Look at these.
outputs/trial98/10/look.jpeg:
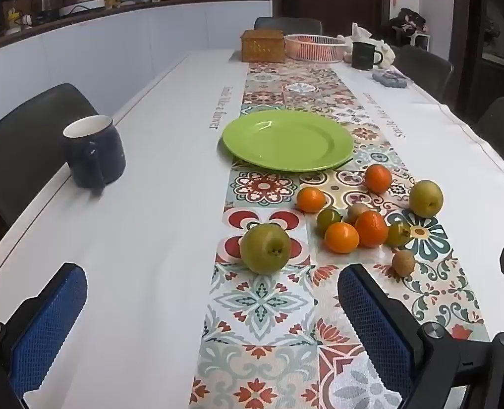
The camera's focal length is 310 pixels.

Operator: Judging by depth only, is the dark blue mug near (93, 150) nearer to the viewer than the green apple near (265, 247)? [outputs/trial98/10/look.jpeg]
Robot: No.
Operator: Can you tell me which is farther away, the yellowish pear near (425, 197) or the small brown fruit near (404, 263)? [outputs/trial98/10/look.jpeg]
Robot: The yellowish pear.
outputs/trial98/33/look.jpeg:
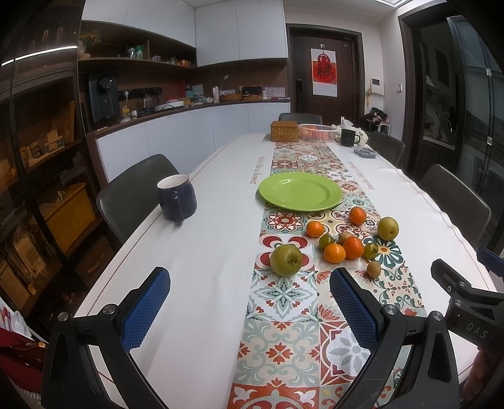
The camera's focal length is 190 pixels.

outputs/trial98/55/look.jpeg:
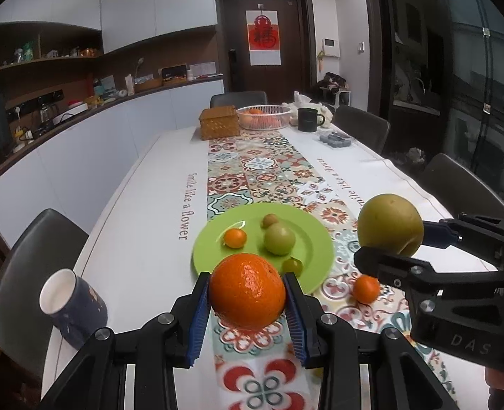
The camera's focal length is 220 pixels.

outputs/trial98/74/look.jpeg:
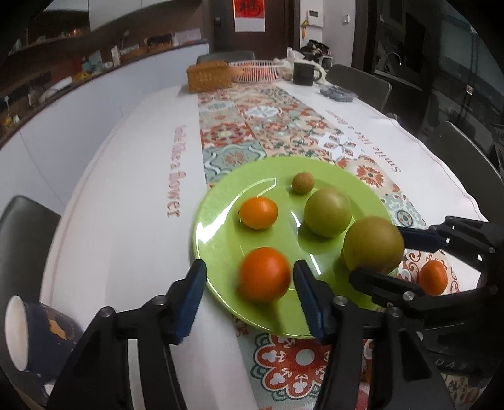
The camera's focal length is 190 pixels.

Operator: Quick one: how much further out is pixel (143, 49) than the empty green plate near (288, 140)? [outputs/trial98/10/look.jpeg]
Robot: About 125.9 centimetres.
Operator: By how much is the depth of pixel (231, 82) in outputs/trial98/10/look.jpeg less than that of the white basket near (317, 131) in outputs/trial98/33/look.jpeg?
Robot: 18.7 centimetres.
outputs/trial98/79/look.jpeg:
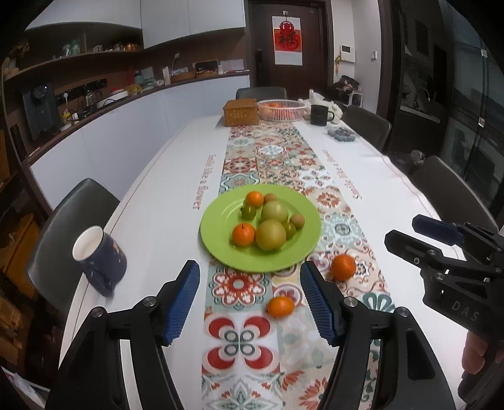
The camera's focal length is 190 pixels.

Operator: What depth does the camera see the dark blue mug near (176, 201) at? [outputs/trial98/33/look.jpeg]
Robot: About 38.1 centimetres.
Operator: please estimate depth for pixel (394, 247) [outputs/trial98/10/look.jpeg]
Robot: About 32.5 centimetres.
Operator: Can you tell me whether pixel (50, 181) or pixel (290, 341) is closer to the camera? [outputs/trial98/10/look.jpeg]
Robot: Pixel (290, 341).
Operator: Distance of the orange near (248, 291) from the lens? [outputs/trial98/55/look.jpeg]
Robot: About 8.8 centimetres.
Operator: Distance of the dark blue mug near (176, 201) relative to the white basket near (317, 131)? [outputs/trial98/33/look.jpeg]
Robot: About 92.3 centimetres.
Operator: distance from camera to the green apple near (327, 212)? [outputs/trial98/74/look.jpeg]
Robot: About 16.6 centimetres.
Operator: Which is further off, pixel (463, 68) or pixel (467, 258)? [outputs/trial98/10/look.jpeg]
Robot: Pixel (463, 68).
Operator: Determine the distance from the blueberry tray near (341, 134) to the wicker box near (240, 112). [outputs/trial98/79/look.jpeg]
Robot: About 44.9 centimetres.
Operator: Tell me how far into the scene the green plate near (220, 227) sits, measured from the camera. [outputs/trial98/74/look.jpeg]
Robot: About 19.0 centimetres.
